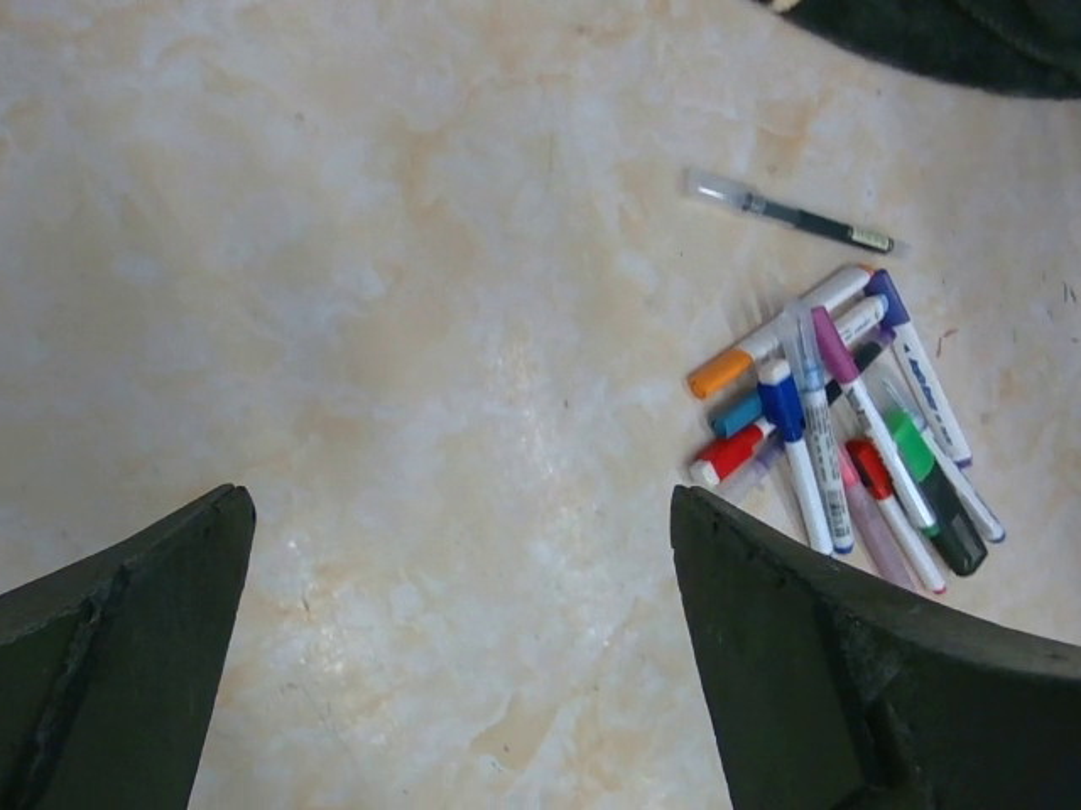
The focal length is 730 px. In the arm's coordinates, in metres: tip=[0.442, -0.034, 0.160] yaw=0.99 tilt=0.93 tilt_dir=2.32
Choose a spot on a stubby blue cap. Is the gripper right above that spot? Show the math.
Stubby blue cap: pixel (781, 405)
Going straight down, the gripper lands at: (348, 461)
Error right in the picture ≈ 0.197 m
Error up in the picture ≈ 0.023 m
Picture right, in the arm's axes = (cos(yaw), sin(yaw)) = (cos(0.99), sin(0.99)) = (0.549, 0.836)
Picture up, in the arm's axes = (-sin(yaw), cos(yaw)) = (-0.836, 0.549)
Move = error right · picture right + error up · picture up = 0.197 · (0.549, 0.836) + 0.023 · (-0.836, 0.549) = (0.089, 0.177) m
Target = tip + move = (0.442, -0.034) + (0.089, 0.177) = (0.531, 0.143) m
Length of the move = √(0.089² + 0.177²) = 0.198 m
Lined up (within 0.02 m)? 0.198 ≥ 0.02, so no
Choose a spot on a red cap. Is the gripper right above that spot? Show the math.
Red cap: pixel (860, 448)
Going straight down, the gripper lands at: (348, 461)
Error right in the picture ≈ 0.261 m
Error up in the picture ≈ 0.001 m
Picture right, in the arm's axes = (cos(yaw), sin(yaw)) = (cos(0.99), sin(0.99)) = (0.549, 0.836)
Picture up, in the arm's axes = (-sin(yaw), cos(yaw)) = (-0.836, 0.549)
Move = error right · picture right + error up · picture up = 0.261 · (0.549, 0.836) + 0.001 · (-0.836, 0.549) = (0.142, 0.219) m
Target = tip + move = (0.442, -0.034) + (0.142, 0.219) = (0.584, 0.185) m
Length of the move = √(0.142² + 0.219²) = 0.261 m
Lined up (within 0.02 m)? 0.261 ≥ 0.02, so no
